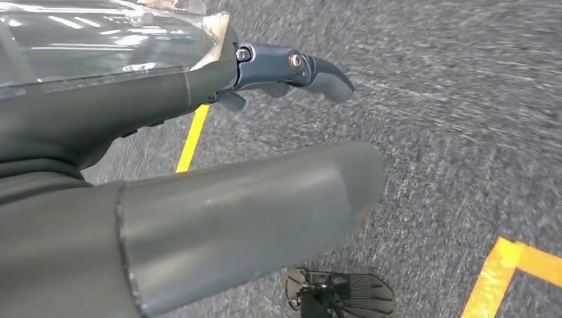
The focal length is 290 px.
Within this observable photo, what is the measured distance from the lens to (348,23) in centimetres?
70.1

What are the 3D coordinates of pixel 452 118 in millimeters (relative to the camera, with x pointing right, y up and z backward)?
(369, 81, -611)

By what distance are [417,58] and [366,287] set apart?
0.516 m

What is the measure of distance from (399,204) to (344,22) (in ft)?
1.494

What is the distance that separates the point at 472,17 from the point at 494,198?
0.400 meters

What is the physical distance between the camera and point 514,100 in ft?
1.926

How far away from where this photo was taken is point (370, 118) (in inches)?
25.67

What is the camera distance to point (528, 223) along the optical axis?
0.549 meters

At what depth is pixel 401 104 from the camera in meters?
0.641

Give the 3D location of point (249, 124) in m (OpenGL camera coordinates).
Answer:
(-0.080, 0.082, -0.720)

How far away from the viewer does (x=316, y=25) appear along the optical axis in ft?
2.362

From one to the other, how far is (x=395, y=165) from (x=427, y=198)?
0.093m

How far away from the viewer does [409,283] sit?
58.1 centimetres

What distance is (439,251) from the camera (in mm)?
577

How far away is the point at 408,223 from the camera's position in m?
0.599

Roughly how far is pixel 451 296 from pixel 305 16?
716mm

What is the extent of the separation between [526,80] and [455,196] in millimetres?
282

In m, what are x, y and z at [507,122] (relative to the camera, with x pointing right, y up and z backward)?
(0.467, 0.071, -0.585)
